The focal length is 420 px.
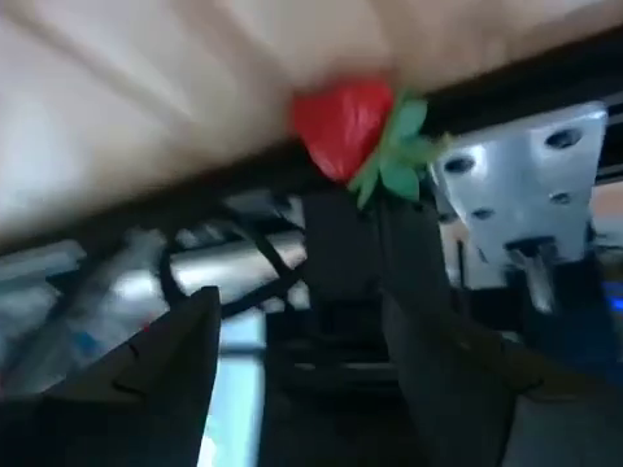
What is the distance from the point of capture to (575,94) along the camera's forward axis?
130 millimetres

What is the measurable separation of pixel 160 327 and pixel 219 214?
119 mm

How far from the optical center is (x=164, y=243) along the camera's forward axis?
0.679 feet

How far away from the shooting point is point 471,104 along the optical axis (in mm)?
146

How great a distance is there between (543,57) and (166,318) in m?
0.134

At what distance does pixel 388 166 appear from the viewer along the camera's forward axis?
150 millimetres

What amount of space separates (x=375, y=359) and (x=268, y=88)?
0.099 metres

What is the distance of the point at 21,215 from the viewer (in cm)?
23.2

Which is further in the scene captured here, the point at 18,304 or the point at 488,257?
the point at 18,304

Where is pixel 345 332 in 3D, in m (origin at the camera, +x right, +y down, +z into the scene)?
(0.011, 0.034, 0.146)

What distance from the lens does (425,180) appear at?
16.4cm

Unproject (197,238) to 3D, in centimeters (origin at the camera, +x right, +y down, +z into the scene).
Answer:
(-5.7, 0.2, 20.7)

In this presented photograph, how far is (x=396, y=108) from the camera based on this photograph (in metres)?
0.141

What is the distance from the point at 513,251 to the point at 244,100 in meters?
0.176

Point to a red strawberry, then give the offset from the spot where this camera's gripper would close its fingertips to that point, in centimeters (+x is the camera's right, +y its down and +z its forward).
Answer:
(345, 129), offset (1.1, -5.2, 2.8)

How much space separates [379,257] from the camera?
0.458 feet

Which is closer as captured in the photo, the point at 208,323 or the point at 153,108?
the point at 208,323

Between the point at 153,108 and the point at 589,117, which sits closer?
the point at 589,117
